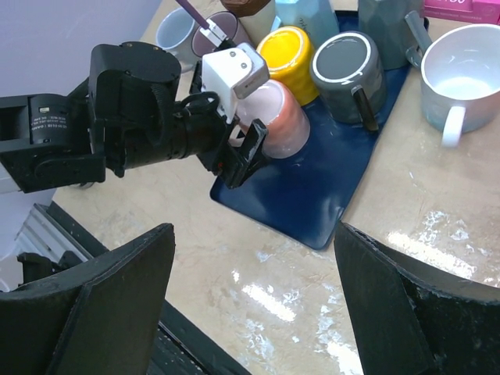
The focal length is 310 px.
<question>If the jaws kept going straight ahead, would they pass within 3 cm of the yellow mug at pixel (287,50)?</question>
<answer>no</answer>
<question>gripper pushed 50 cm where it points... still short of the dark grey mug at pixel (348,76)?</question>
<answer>no</answer>
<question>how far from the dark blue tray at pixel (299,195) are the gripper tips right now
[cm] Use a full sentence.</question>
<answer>The dark blue tray at pixel (299,195) lies roughly 30.0 cm from the fingertips.</answer>
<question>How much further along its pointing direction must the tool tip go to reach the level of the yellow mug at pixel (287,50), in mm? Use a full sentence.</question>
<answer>Projected onto the approach axis, the distance from the fingertips to the yellow mug at pixel (287,50) comes to 336 mm.</answer>
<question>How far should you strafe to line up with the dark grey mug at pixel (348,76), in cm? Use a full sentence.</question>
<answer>The sideways correction needed to align the end effector with the dark grey mug at pixel (348,76) is 11.0 cm to the right.</answer>
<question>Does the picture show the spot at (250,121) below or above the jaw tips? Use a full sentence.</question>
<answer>The spot at (250,121) appears above the jaw tips in the picture.</answer>
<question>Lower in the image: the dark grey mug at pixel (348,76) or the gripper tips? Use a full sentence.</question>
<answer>In the image, the gripper tips appear lower than the dark grey mug at pixel (348,76).</answer>
